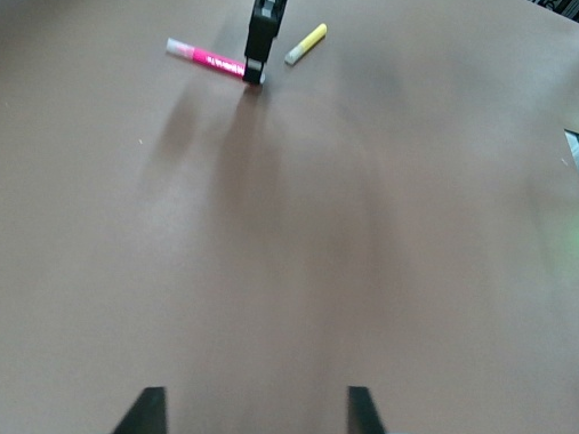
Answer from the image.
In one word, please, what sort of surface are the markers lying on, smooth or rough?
Smooth
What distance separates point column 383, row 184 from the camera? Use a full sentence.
The estimated depth of point column 383, row 184 from the camera is 56.4 centimeters.
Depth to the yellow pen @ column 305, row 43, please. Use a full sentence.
The yellow pen @ column 305, row 43 sits 70.6 centimeters from the camera.
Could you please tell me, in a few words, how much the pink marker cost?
Can't tell from the photo.
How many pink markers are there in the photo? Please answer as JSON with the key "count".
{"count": 1}
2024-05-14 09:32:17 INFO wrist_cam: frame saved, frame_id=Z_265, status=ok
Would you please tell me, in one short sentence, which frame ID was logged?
The logged frame ID is Z_265.
